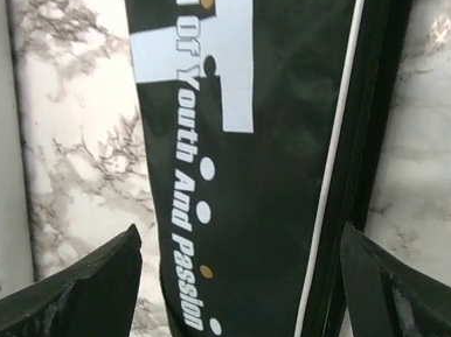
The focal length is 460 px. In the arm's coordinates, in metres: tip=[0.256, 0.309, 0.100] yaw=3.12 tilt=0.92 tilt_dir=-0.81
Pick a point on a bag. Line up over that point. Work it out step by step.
Bag: pixel (268, 8)
Where the gripper would land: (356, 195)
Error right in the picture ≈ -0.044 m
Error up in the picture ≈ 0.079 m
Picture right, in the arm's axes = (cos(yaw), sin(yaw)) = (cos(3.12), sin(3.12)) = (-1.000, 0.022)
Picture up, in the arm's axes = (-sin(yaw), cos(yaw)) = (-0.022, -1.000)
Move = error right × picture right + error up × picture up = -0.044 × (-1.000, 0.022) + 0.079 × (-0.022, -1.000) = (0.042, -0.080) m
New position = tip + move = (0.256, 0.309) + (0.042, -0.080) = (0.298, 0.229) m
Distance to move = √(0.042² + (-0.080)²) = 0.090 m
Lined up before the move (within 0.02 m)? 0.090 ≥ 0.02, so no
